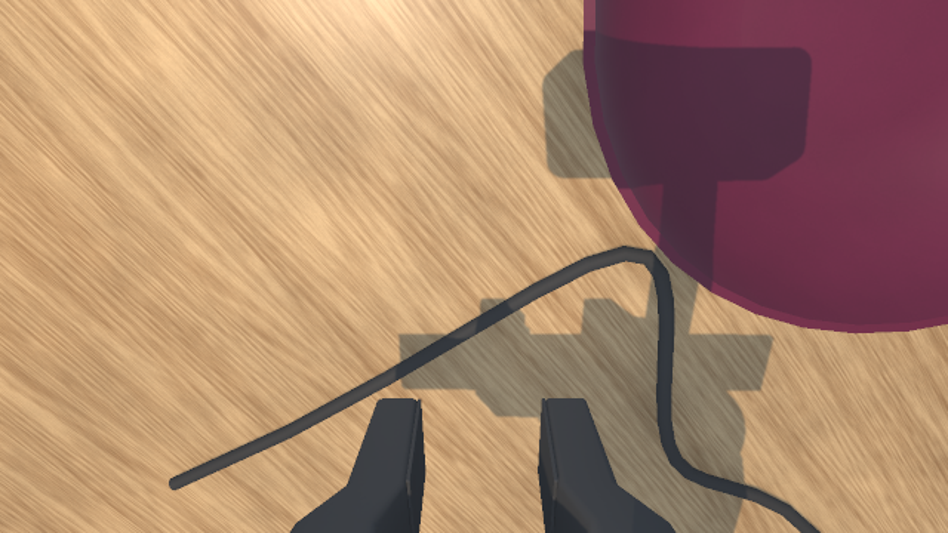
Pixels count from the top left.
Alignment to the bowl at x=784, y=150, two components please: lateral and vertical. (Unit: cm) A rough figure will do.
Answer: 10 cm to the right, 4 cm up
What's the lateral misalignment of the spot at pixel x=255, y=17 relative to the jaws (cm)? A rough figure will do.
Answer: 7 cm to the left
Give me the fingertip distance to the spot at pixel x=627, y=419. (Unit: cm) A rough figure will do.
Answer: 13 cm
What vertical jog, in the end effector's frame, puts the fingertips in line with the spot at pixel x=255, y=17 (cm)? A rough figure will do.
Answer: 8 cm up
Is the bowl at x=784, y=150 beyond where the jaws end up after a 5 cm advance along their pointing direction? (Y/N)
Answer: Y
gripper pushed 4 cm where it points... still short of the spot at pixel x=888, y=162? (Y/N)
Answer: Y
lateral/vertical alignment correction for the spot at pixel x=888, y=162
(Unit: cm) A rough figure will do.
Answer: 14 cm to the right, 4 cm up
